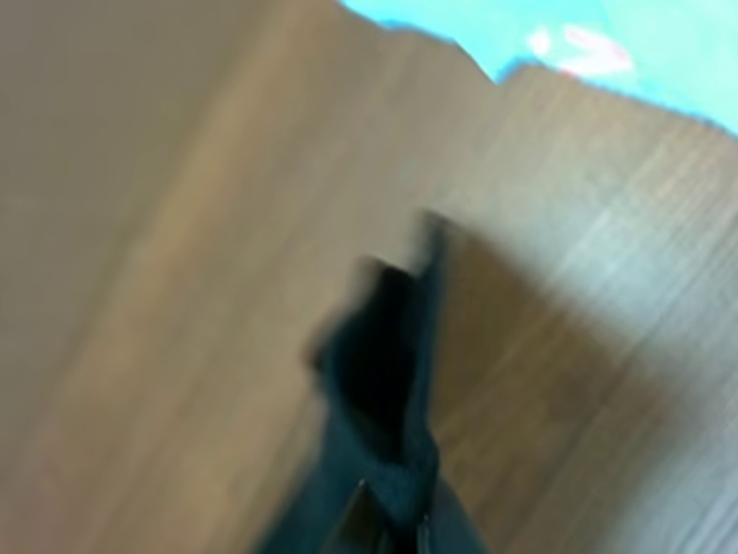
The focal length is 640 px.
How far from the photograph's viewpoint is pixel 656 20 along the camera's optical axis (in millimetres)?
411

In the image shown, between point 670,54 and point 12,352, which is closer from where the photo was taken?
point 670,54

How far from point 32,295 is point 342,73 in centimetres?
36.1

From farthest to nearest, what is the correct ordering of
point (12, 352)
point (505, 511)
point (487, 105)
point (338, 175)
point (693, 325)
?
point (12, 352)
point (338, 175)
point (487, 105)
point (505, 511)
point (693, 325)

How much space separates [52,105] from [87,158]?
5.9 cm

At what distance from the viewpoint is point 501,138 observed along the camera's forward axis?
46.6 cm

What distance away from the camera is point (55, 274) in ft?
2.050

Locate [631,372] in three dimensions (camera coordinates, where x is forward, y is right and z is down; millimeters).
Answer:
(405, 171, 62)

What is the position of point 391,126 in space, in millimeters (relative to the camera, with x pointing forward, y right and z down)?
(515, 19, -121)

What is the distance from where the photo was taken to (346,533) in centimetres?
7.3

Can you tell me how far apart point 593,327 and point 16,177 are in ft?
1.543

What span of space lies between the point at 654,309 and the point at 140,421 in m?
0.481

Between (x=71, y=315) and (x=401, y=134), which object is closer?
(x=401, y=134)

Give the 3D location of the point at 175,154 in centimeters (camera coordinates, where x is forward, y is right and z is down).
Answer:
(63.2, -18.8, -12.0)

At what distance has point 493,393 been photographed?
45.1cm

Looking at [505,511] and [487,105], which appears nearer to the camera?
[505,511]

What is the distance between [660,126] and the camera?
0.410 m

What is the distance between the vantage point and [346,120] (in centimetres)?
53.9

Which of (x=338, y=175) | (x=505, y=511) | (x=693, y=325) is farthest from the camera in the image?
(x=338, y=175)

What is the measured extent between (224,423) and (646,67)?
1.457 ft

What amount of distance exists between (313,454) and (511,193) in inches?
10.34

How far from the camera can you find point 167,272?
63.1 centimetres

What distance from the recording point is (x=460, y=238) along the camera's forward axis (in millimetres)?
475
